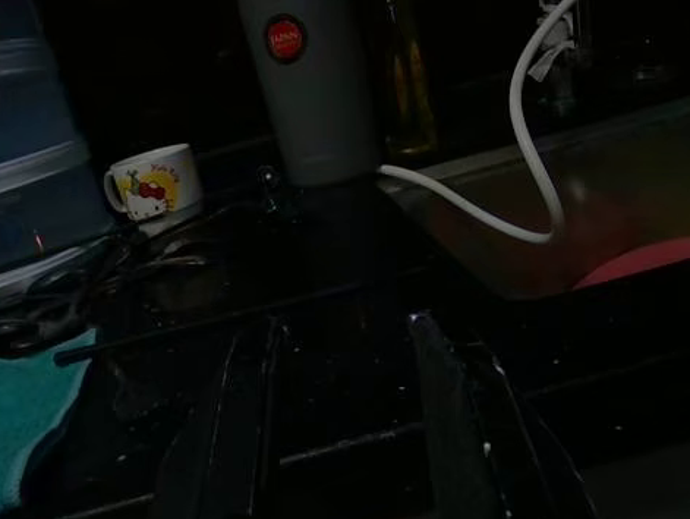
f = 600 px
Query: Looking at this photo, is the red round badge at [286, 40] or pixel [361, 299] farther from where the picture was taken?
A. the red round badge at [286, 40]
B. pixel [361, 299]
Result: A
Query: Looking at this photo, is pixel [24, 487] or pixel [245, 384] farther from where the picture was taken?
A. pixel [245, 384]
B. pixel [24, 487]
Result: B
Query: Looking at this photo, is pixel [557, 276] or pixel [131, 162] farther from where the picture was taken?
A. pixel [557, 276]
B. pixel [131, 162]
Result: A
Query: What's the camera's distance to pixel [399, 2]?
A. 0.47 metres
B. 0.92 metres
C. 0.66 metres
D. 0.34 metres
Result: C
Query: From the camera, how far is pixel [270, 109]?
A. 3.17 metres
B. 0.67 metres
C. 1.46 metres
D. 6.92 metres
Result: B
